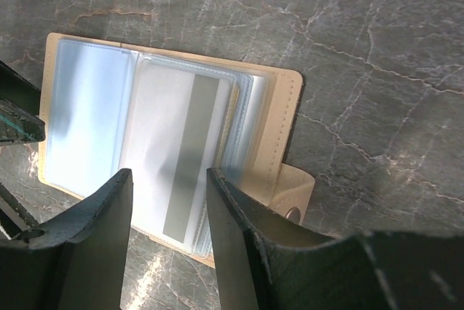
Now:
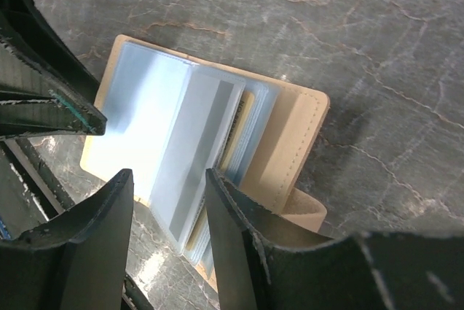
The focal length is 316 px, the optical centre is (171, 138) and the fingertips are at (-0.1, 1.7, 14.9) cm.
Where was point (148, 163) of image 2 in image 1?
[104, 165]
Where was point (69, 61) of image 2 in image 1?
out of view
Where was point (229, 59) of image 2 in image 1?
[159, 40]
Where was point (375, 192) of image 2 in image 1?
[323, 158]
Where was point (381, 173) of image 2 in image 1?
[325, 137]
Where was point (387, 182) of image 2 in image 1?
[333, 145]
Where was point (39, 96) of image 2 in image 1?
out of view
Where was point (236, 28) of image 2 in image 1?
[161, 6]
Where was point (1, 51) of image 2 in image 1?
out of view
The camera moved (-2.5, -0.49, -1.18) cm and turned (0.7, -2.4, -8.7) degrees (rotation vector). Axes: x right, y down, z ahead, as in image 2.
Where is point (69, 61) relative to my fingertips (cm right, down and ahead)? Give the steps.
Match in image 1: out of view, so can't triangulate
Depth ≈ 21.2 cm
Right of the camera = (x - centre x) × depth / focal length = (69 - 171) × 21.2 / 316 = -6.8 cm
Down from the camera = (y - centre y) × depth / focal length = (61 - 138) × 21.2 / 316 = -5.2 cm
From the fingertips = (right, down, depth) - fingertips = (-6.8, -5.2, 21.2) - (-0.1, 1.7, 14.9) = (-6.7, -6.9, 6.3) cm
Would the fingertips close on that exact spot? no
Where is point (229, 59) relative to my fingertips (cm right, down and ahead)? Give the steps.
Match in image 1: (159, 40)
Lens distortion: small
With the camera's turn undone = (159, 40) rotated by (-0.7, 2.4, 8.7) degrees = (187, 44)
Parallax in x = 187 - 229 = -42 px
Pixels from centre = 187 - 171 = 16 px
Depth = (focal length × move right - pixels from centre × move ahead) / parallax = (316 × (-2.5) - 16 × (-1.18)) / (-42) = (-790 - (-18.88)) / (-42) = -771.12 / (-42) = 18.4 cm
Right of the camera = (x - centre x) × depth / focal length = (229 - 171) × 18.4 / 316 = 3.4 cm
Down from the camera = (y - centre y) × depth / focal length = (59 - 138) × 18.4 / 316 = -4.6 cm
From the fingertips = (right, down, depth) - fingertips = (3.4, -4.6, 18.4) - (-0.1, 1.7, 14.9) = (3.5, -6.3, 3.5) cm
Would the fingertips close on that exact spot? no
